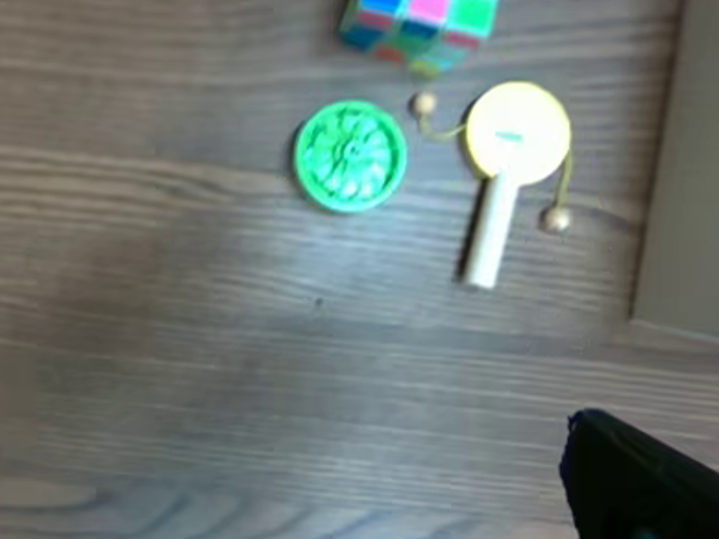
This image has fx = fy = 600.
wrist camera vertical offset from the gripper axis to the multicoloured puzzle cube
up: 3.7 cm

How far ahead of your fingertips is the multicoloured puzzle cube, counting only the way the gripper faces?
18.8 cm

Can you confirm the multicoloured puzzle cube lies to the right of the end effector?
yes

how far forward along the gripper's axis is the round green ridged disc relative to the finger tips
19.3 cm

